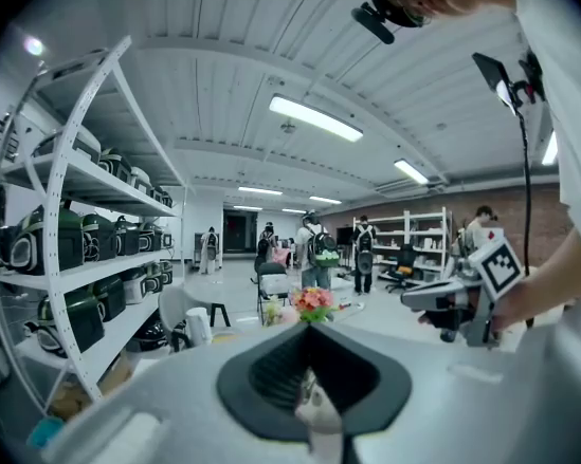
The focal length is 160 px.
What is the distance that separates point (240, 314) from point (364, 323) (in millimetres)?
1843

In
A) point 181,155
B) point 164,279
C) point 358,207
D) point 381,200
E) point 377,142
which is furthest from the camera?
point 358,207

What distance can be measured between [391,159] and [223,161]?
11.799ft

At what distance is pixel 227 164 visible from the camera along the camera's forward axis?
3545mm

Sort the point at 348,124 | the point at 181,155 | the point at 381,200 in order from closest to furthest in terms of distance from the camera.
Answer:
the point at 348,124
the point at 181,155
the point at 381,200

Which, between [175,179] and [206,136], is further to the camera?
[206,136]

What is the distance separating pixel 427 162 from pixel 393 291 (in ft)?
9.358

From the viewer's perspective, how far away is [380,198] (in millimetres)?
4430

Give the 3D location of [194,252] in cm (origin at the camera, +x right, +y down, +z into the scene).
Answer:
(-303.1, 59.3, 462.1)

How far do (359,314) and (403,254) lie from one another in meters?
2.161

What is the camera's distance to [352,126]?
1.662 metres

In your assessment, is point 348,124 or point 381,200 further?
point 381,200

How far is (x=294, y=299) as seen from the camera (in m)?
0.507

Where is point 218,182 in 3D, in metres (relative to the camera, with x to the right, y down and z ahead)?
(-2.098, -1.461, 4.413)

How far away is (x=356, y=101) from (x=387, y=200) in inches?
143.94

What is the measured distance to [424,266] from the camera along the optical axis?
305.1 centimetres

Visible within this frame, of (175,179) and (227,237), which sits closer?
(175,179)

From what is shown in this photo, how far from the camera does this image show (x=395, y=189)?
3875mm

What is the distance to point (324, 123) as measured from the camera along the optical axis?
1.628 meters

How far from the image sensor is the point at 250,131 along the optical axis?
2389 mm

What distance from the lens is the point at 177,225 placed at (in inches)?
179.92

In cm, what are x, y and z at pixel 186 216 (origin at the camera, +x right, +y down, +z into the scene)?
(-321.8, -52.6, 454.4)

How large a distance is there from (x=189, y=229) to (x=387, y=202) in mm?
6154
